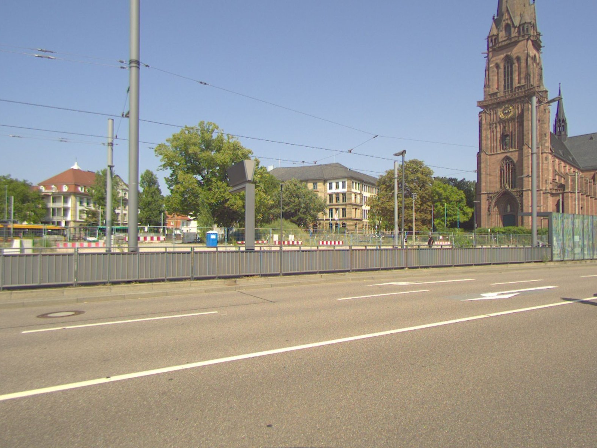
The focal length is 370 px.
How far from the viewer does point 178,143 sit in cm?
6241

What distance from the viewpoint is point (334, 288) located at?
997cm

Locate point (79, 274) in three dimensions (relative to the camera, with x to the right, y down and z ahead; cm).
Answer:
(-543, 121, 917)

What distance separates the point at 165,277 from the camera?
33.4ft

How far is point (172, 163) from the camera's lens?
60.8m

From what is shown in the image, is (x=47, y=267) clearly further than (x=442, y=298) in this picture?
Yes

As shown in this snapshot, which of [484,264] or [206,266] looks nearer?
[206,266]

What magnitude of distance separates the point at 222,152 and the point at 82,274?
5432 cm

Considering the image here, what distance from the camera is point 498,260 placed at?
18.3m

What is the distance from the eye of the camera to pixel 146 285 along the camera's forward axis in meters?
9.81

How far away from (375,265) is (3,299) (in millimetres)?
11454

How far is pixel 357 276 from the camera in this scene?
1272 cm

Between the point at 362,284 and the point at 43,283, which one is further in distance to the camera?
the point at 362,284

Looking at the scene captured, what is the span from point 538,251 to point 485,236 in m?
61.4

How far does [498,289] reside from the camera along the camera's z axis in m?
9.47

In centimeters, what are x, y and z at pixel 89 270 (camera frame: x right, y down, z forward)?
(-526, 112, 929)

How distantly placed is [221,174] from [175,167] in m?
7.77

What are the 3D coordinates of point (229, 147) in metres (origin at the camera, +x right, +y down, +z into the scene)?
(-12.20, -12.95, 65.16)

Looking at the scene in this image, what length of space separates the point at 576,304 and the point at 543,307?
841mm

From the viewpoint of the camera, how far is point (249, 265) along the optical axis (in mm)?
11441

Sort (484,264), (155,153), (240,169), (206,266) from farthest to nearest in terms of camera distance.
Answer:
(155,153)
(484,264)
(240,169)
(206,266)

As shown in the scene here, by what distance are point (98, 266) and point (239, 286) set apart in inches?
143

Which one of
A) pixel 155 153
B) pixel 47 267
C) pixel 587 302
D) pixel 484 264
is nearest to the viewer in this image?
pixel 587 302
